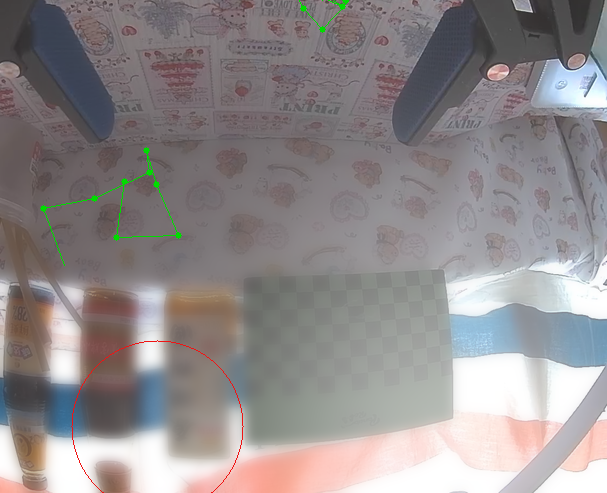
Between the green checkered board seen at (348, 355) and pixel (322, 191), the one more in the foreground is the green checkered board seen at (348, 355).
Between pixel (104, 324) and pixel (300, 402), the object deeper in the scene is pixel (104, 324).
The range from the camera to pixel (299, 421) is 222 mm.
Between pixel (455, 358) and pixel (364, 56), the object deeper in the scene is pixel (455, 358).
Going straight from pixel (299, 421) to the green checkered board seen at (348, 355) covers 62 mm.
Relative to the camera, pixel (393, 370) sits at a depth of 241 mm.
